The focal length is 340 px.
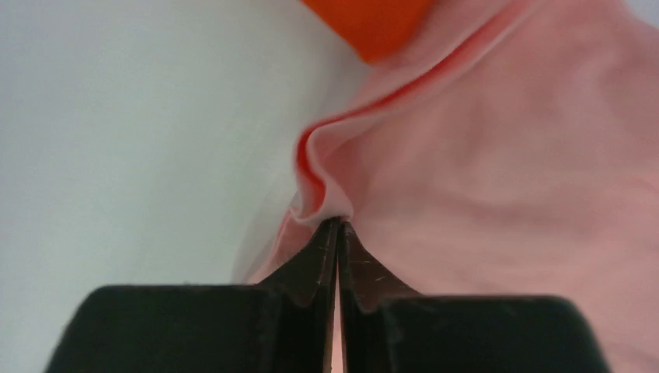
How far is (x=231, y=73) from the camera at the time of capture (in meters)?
0.143

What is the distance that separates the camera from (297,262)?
9.6 centimetres

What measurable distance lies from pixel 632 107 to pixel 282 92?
144 millimetres

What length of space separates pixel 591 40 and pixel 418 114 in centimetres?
7.1

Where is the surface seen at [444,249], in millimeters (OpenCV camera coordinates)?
(52, 30, 159)

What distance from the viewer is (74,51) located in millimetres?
146

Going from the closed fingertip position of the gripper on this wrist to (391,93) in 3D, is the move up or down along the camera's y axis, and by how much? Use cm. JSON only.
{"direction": "up", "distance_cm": 5.8}

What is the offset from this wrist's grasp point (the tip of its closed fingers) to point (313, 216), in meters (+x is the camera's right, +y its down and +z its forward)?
(-0.010, -0.006, 0.001)

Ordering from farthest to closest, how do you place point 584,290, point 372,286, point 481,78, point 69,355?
point 584,290 → point 481,78 → point 372,286 → point 69,355

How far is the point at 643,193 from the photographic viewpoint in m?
0.144

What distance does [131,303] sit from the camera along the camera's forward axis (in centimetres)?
3.3

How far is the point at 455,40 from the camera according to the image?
0.131m

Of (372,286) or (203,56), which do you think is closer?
(372,286)

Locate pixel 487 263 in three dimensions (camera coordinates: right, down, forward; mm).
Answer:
(73, 37, 159)

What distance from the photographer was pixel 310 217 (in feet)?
0.502

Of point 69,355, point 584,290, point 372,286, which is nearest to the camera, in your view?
point 69,355

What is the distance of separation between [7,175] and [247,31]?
144 mm

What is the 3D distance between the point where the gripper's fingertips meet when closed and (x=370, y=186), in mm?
25

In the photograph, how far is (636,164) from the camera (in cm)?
14.1

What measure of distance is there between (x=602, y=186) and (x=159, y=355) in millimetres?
175

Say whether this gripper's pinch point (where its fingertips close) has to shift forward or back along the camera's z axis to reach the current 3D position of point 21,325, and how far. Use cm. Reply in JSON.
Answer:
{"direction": "forward", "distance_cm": 4.5}

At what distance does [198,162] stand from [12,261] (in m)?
0.127

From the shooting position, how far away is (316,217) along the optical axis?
0.151m

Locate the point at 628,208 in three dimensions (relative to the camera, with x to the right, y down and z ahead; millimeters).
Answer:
(129, 10, 146)

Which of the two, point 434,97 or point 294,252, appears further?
point 294,252

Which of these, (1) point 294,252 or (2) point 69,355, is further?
(1) point 294,252

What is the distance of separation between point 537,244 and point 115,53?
0.682ft
